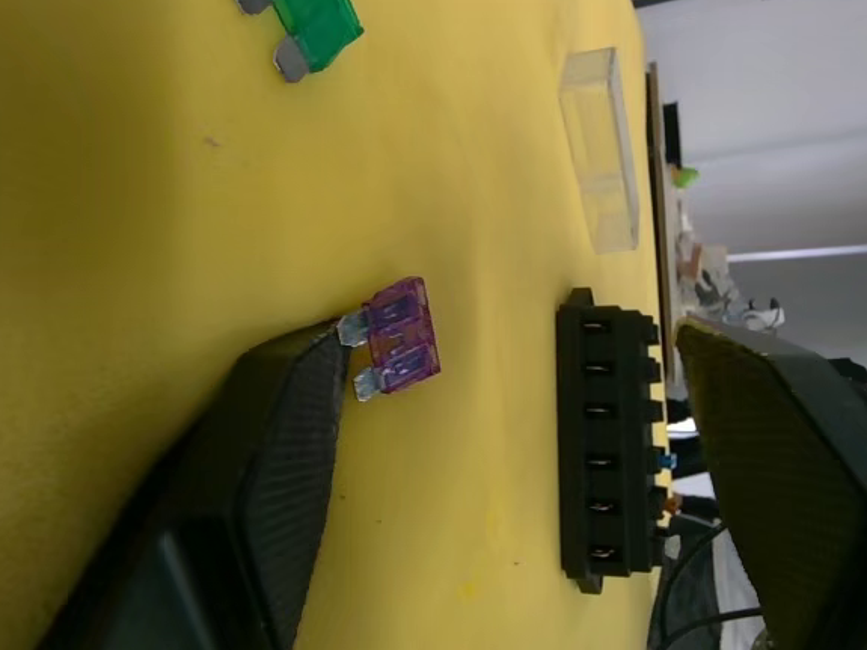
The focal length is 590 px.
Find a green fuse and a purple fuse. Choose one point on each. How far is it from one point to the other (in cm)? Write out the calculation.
Green fuse: at (296, 5), depth ≈ 8.5 cm
Purple fuse: at (398, 355), depth ≈ 9.9 cm
Gap across the image ≈ 5.4 cm
Depth gap = 9.9 − 8.5 = 1.4 cm
Straight-line distance = √(gap across the image² + depth gap²) = √(5.4² + 1.4²) = 5.6 cm
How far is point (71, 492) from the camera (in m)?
0.056
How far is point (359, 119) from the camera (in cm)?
10.4
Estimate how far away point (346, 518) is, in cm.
9.0
